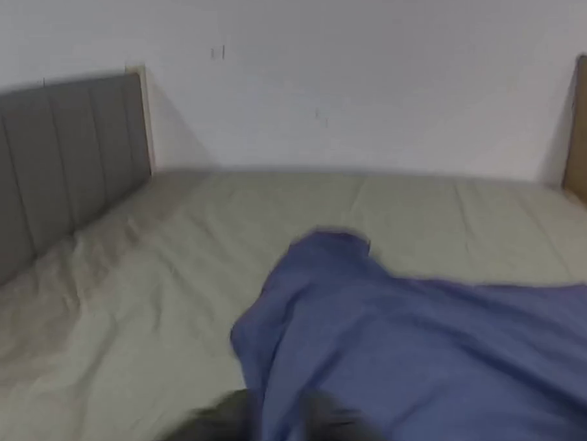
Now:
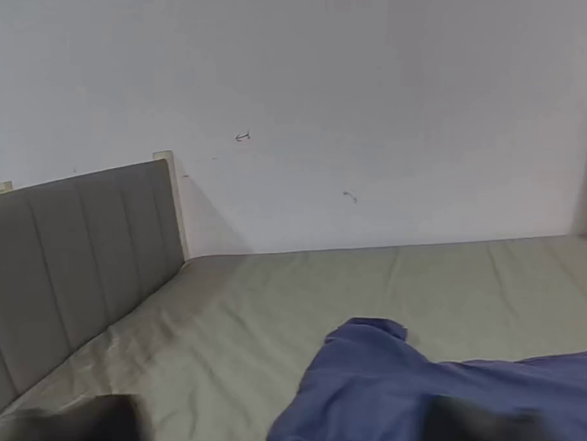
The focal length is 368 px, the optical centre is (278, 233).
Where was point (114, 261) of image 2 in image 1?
[82, 167]
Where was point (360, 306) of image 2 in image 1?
[325, 218]
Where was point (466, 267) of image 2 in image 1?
[430, 196]
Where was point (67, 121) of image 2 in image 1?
[39, 32]
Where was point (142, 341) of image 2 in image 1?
[107, 245]
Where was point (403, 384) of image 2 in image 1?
[364, 292]
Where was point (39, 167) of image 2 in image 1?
[8, 79]
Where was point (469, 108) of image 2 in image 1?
[449, 45]
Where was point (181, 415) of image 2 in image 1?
[146, 312]
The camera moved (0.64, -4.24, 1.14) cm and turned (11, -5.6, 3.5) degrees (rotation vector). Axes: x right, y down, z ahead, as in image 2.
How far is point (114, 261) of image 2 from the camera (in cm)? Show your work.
In image 1: (82, 167)
Lens distortion: too large to triangulate
Estimated depth ~ 85.8 cm
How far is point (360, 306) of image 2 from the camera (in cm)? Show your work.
In image 1: (325, 218)
Lens distortion: small
Without the rotation = (325, 218) rotated by (-11, 5.6, -3.5) degrees = (364, 285)
Shift in y = 285 - 306 = -21 px
Pixels from centre = 285 - 233 = 52 px
Depth = (focal length * move down - pixels from centre * move ahead) / shift = (368 * (-4.24) - 52 * 1.14) / (-21) = (-1560.32 - 59.28) / (-21) = -1619.6 / (-21) = 77.1 cm
